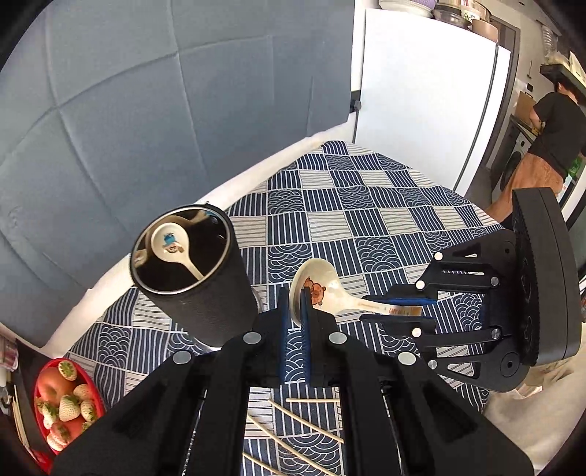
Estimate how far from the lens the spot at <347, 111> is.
28.2 inches.
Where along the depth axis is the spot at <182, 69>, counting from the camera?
10.2 inches.
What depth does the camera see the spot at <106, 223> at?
11.5 inches.
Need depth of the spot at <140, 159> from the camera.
11.7 inches.
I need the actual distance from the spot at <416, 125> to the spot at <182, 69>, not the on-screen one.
29.9 inches.
